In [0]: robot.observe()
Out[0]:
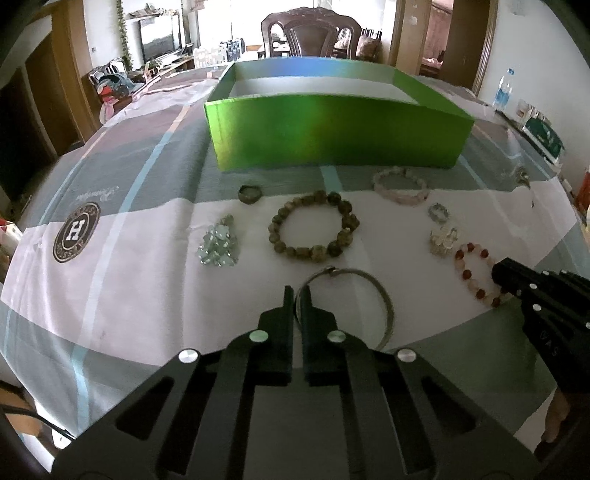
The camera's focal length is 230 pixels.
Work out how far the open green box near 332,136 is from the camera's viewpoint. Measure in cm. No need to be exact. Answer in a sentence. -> It's 19 centimeters away.
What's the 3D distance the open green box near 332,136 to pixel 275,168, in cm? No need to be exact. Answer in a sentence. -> It's about 6 centimeters.
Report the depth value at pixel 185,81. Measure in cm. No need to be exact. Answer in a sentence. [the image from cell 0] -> It's about 45 centimeters away.
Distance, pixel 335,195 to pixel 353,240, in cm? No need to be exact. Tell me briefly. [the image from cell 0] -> Around 4 centimeters.
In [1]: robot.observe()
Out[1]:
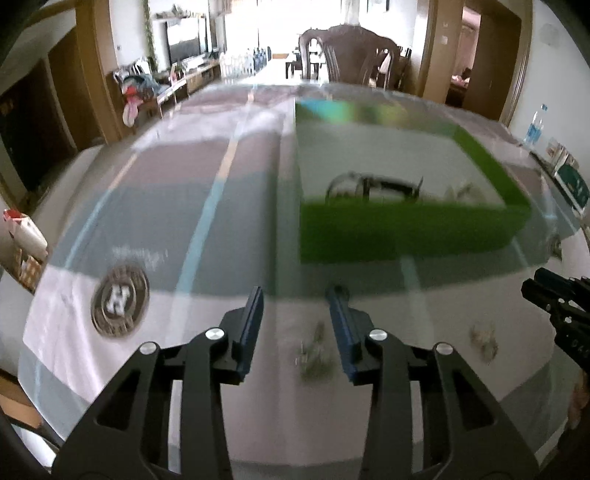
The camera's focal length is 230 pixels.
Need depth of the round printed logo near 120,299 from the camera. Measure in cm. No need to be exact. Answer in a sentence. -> The camera is 17 centimeters from the round printed logo near 120,299.
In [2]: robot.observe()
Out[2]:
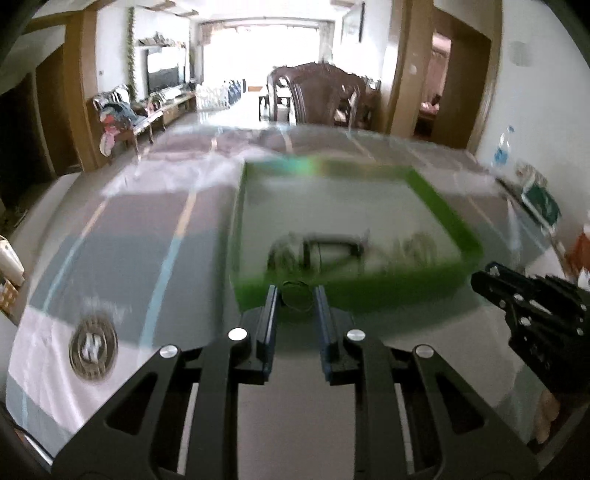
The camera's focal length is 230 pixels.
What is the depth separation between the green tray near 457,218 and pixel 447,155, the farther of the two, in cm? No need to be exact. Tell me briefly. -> Close to 42 centimeters.
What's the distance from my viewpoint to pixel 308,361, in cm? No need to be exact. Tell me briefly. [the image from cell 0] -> Approximately 7 centimeters.
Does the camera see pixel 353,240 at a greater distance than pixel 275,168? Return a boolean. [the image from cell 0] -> false
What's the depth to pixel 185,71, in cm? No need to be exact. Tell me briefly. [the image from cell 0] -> Roughly 56 centimeters from the viewpoint.
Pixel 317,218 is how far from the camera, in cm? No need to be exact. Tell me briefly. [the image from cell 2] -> Approximately 32 centimeters.
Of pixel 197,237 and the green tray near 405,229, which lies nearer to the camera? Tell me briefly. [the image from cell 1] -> The green tray near 405,229.
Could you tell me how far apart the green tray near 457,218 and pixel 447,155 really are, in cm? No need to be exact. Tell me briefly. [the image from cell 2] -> approx 61 centimeters
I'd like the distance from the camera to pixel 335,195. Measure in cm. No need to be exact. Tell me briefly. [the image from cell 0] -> 18 centimeters, roughly.
